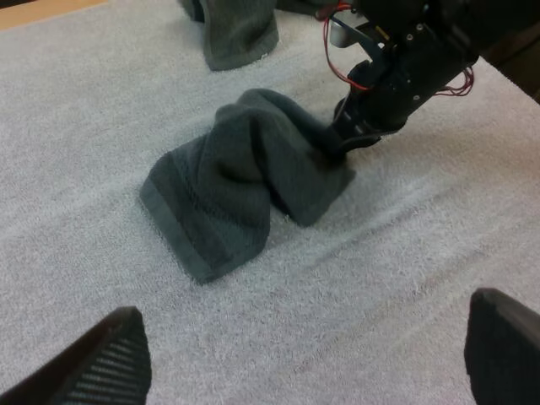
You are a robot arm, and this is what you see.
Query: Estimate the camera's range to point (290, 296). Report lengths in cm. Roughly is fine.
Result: 45 cm.
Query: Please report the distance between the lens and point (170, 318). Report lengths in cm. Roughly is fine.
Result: 42 cm.
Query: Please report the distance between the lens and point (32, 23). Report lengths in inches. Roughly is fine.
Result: 23 in.
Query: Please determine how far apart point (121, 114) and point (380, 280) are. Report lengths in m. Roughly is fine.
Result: 0.31 m.
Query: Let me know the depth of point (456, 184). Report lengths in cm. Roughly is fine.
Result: 56 cm.
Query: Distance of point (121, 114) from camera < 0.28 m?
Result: No.
